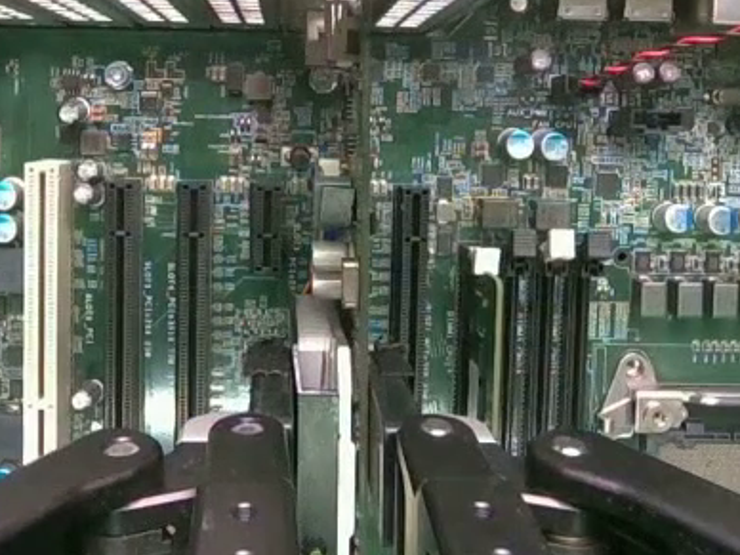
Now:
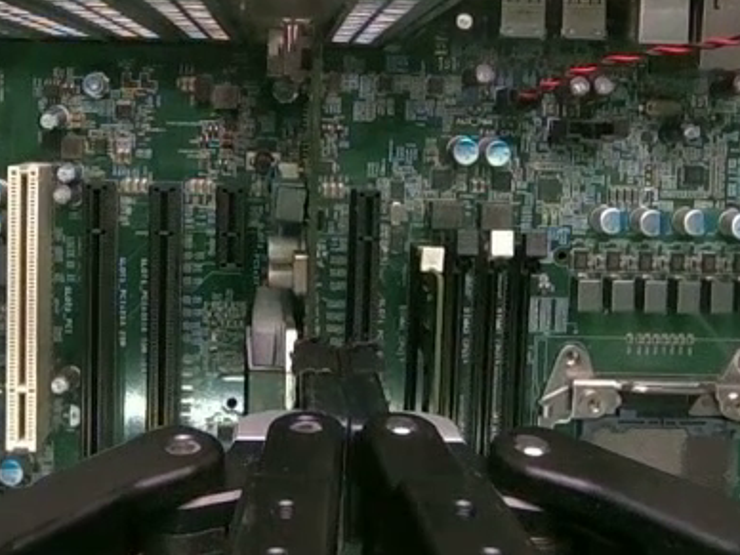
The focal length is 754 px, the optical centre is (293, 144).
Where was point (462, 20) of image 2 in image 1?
[516, 1]
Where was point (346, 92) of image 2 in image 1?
[388, 81]
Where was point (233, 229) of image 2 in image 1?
[268, 230]
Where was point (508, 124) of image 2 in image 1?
[563, 115]
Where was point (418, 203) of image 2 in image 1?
[467, 200]
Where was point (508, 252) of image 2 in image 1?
[568, 253]
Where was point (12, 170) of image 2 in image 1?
[29, 168]
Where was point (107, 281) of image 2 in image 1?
[132, 287]
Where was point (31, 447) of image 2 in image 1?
hidden
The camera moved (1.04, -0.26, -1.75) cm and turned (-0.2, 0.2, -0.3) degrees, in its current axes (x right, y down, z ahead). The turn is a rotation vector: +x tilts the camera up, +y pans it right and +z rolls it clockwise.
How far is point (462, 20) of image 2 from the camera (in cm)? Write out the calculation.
Match in image 1: (516, 1)
Lens distortion: small
Corrected for the turn = (516, 1) rotated by (0.2, -0.2, 0.3) degrees = (514, 0)
Disparity in x = 514 − 462 = 52 px
Pixels from centre = 514 − 293 = 221 px
Depth = (focal length × move right − pixels from centre × move ahead) ÷ disparity = (754 × 1.04 − 221 × (-1.75)) ÷ 52 = (784.16 − (-386.75)) ÷ 52 = 1170.91 ÷ 52 = 22.5 cm
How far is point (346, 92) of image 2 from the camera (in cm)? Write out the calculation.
Match in image 1: (388, 81)
Lens distortion: small
Corrected for the turn = (388, 81) rotated by (0.2, -0.2, 0.3) degrees = (386, 79)
Disparity in x = 386 − 346 = 40 px
Pixels from centre = 386 − 293 = 93 px
Depth = (focal length × move right − pixels from centre × move ahead) ÷ disparity = (754 × 1.04 − 93 × (-1.75)) ÷ 40 = (784.16 − (-162.75)) ÷ 40 = 946.91 ÷ 40 = 23.7 cm
